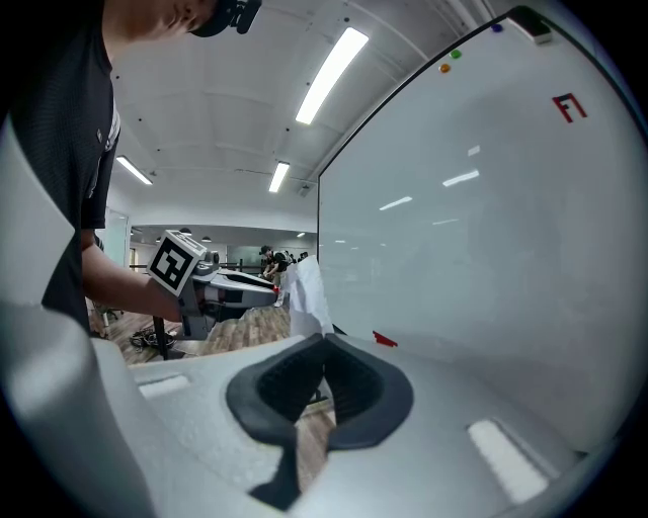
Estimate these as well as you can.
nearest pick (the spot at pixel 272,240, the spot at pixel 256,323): the spot at pixel 256,323
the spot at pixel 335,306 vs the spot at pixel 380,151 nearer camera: the spot at pixel 380,151
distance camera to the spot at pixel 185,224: 11.5 ft
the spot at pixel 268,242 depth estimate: 17.0 ft
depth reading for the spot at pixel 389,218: 1.4 ft
